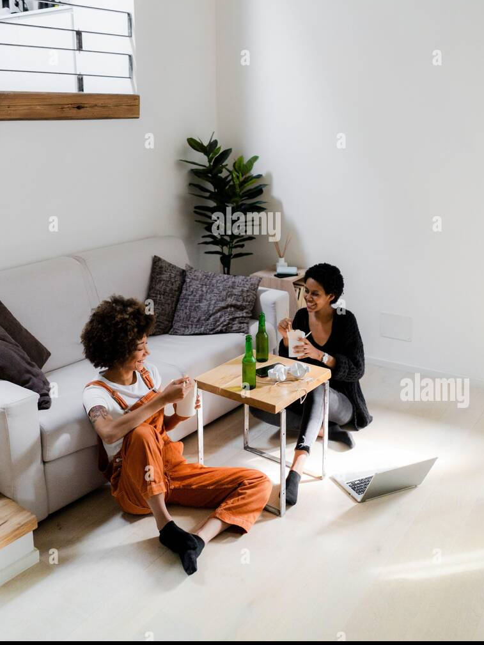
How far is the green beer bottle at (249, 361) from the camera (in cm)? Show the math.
Opposite edges: (249, 333), (249, 390)
True span ≈ 22.3 cm
Apparent span = 390 - 333 = 57 px
Focal length ≈ 640 px
Distance from the camera = focal length × true span / apparent span = 640 × 22.3 / 57 = 250.4 cm
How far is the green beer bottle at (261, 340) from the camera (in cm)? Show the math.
Opposite edges: (262, 311), (262, 362)
True span ≈ 21.8 cm
Apparent span = 362 - 311 = 51 px
Distance from the camera = focal length × true span / apparent span = 640 × 21.8 / 51 = 273.6 cm
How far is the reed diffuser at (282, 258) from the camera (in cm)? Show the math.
Opposite edges: (279, 240), (279, 274)
True span ≈ 21.4 cm
Apparent span = 274 - 240 = 34 px
Distance from the camera = focal length × true span / apparent span = 640 × 21.4 / 34 = 402.8 cm
